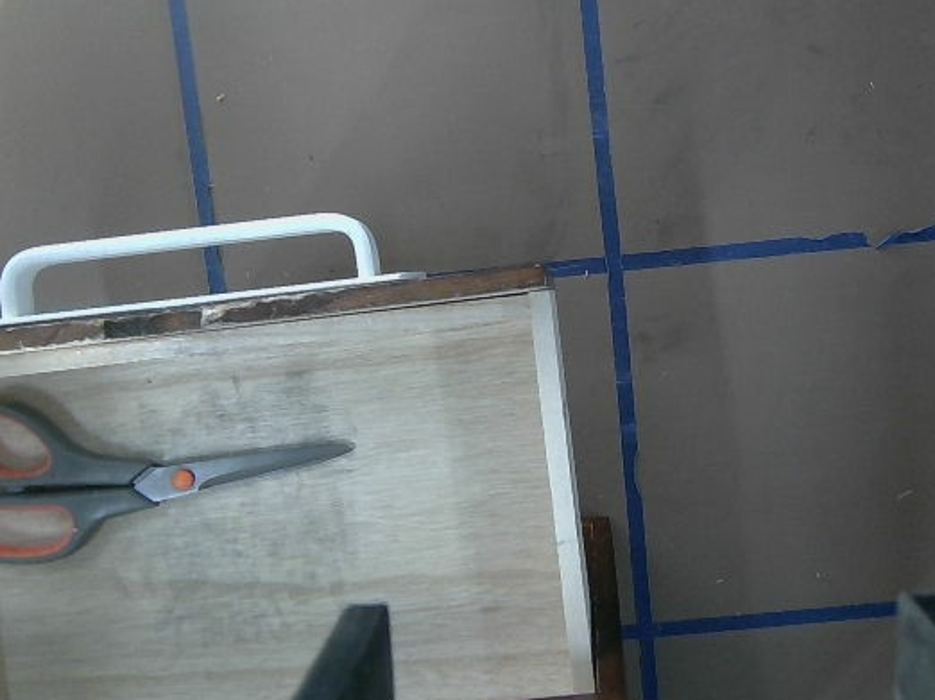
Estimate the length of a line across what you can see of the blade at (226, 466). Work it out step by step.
Actual span ≈ 9.4 cm
Opposite edges: (137, 489), (328, 442)
Apparent span = √((328 − 137)² + (489 − 442)²) = 197 px
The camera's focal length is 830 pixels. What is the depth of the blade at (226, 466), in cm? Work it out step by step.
Distance from the camera = focal length × actual span / apparent span = 830 × 9.4 / 197 = 39.6 cm
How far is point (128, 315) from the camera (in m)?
0.347
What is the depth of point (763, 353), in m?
0.506
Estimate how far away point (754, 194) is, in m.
0.495
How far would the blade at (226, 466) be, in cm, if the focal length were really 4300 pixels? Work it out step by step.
Distance from the camera = focal length × actual span / apparent span = 4300 × 9.4 / 197 = 205.2 cm
